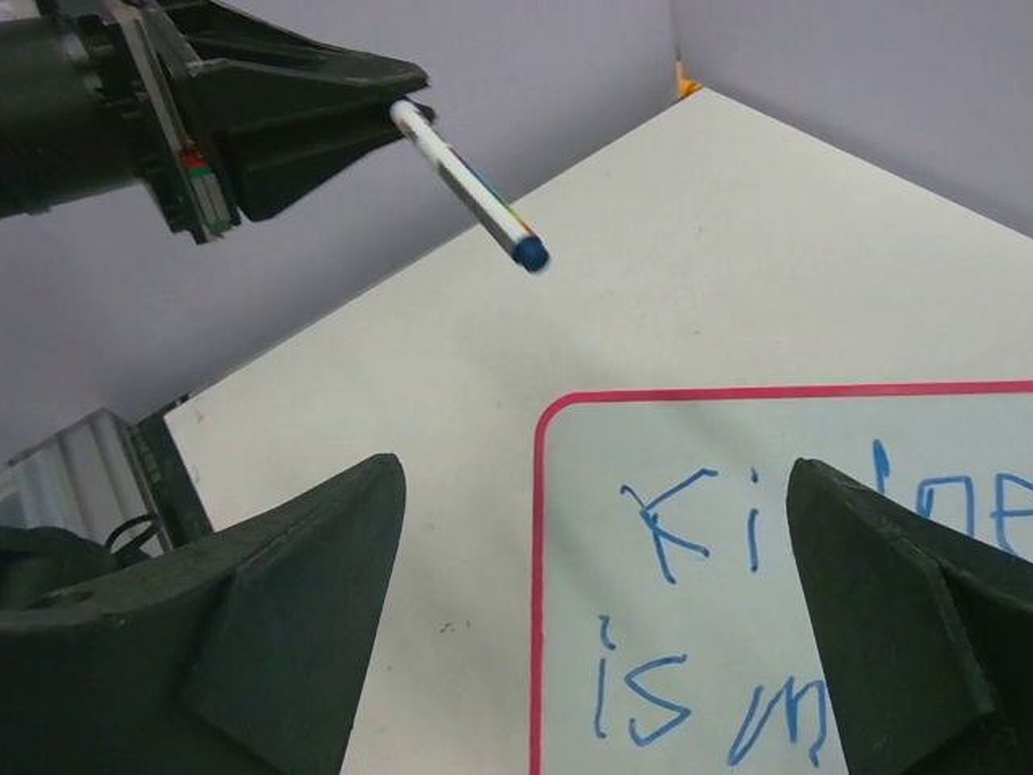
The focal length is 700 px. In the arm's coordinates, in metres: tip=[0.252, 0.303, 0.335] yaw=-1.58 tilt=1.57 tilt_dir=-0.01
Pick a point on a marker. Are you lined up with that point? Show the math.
Marker: at (486, 205)
Going straight down, the gripper lands at: (683, 750)
Offset right in the image ≈ -0.037 m
Offset up in the image ≈ 0.106 m
Image right, in the arm's axes = (cos(yaw), sin(yaw)) = (cos(-1.58), sin(-1.58)) = (-0.009, -1.000)
Image up, in the arm's axes = (-sin(yaw), cos(yaw)) = (1.000, -0.009)
Move = offset right · image right + offset up · image up = -0.037 · (-0.009, -1.000) + 0.106 · (1.000, -0.009) = (0.106, 0.036) m
Target = tip + move = (0.252, 0.303) + (0.106, 0.036) = (0.358, 0.339) m
Distance to move = √(0.106² + 0.036²) = 0.112 m
Lined up (within 0.02 m)? 0.112 ≥ 0.02, so no
